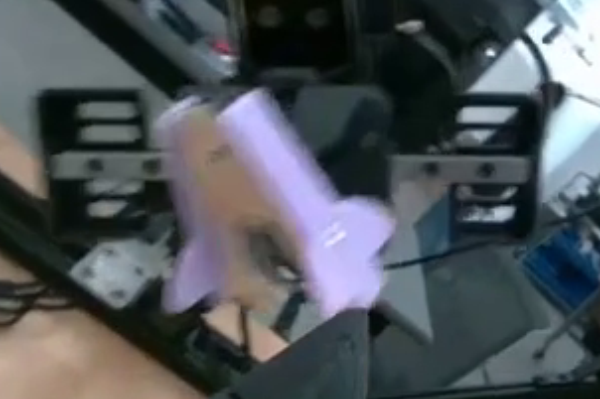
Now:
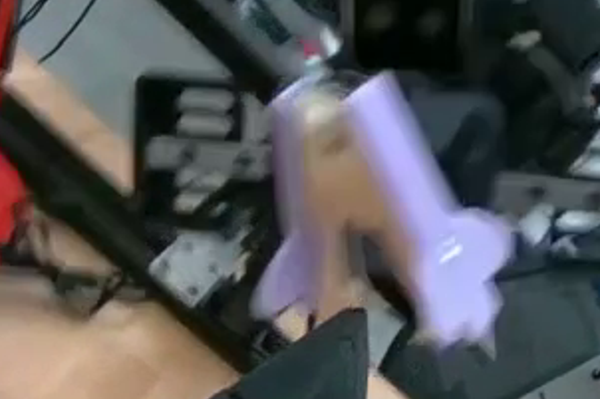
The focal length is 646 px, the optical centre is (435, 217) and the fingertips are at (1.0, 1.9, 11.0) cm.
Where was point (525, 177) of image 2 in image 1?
[418, 158]
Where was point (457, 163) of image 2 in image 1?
[349, 152]
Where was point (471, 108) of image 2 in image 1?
[359, 98]
